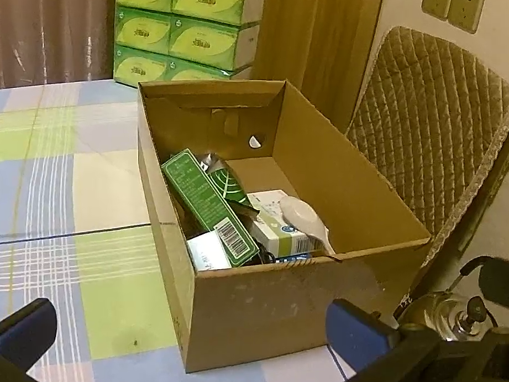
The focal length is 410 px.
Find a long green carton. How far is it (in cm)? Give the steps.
Position in the image: (209, 204)
Endpoints: (195, 219), (225, 199)
Size in the image = √((225 - 195)² + (219 - 199)²) = 36 px
Real size ≈ 3.1 cm
Depth = focal length · real size / size in the image = 410 · 3.1 / 36 = 35.3 cm
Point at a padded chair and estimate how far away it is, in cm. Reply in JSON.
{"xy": [438, 144], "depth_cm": 71.9}
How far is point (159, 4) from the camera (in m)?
0.660
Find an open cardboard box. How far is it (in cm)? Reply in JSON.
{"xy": [272, 293], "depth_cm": 28.3}
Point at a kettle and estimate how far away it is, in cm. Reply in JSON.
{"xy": [449, 315], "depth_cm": 58.0}
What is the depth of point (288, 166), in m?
0.566
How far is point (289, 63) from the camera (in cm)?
91.2
